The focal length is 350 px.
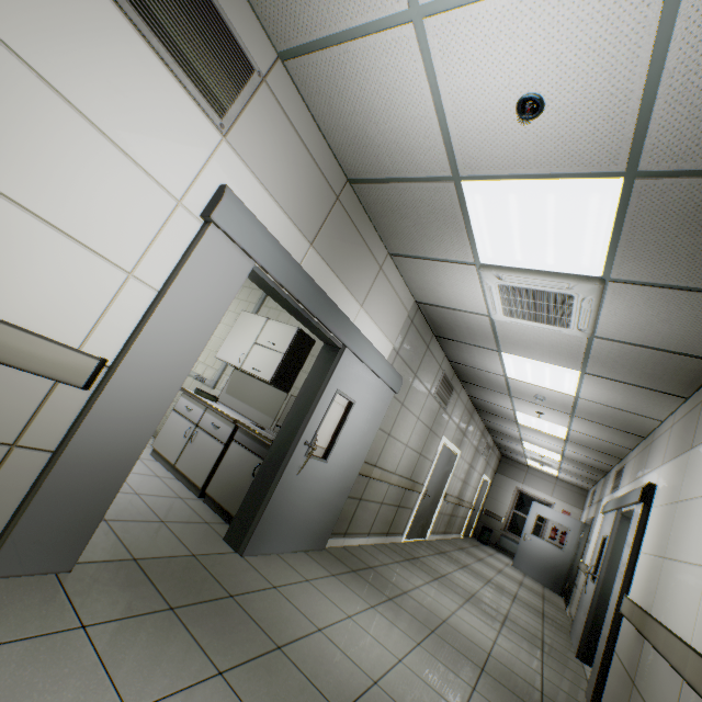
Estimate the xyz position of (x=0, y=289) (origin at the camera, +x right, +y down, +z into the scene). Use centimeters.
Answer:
(-153, -27, 153)

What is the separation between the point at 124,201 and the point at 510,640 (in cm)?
595

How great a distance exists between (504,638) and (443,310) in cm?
409

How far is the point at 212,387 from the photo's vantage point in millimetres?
5348

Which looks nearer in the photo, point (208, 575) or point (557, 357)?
point (208, 575)

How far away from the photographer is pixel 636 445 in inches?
233

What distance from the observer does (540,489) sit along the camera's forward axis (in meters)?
13.2

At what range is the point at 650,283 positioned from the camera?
2.59m

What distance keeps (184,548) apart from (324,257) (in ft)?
8.69

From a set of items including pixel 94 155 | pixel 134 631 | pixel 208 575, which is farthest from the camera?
pixel 208 575

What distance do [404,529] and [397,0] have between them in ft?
23.8

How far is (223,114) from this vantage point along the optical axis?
81.8 inches

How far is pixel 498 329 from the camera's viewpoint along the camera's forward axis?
4.31 m

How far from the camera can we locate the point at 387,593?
3.90 metres

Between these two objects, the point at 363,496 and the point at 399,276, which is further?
the point at 363,496

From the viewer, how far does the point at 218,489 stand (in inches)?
151

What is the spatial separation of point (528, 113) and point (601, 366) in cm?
326

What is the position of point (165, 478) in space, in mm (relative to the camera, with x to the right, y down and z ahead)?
(-2142, 1472, 4043)

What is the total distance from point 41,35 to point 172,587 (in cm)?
295

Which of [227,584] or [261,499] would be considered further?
[261,499]

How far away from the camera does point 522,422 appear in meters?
7.89

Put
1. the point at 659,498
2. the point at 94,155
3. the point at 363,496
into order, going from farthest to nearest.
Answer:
the point at 363,496 > the point at 659,498 > the point at 94,155

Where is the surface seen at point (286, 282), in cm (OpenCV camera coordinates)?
(-48, -52, 264)
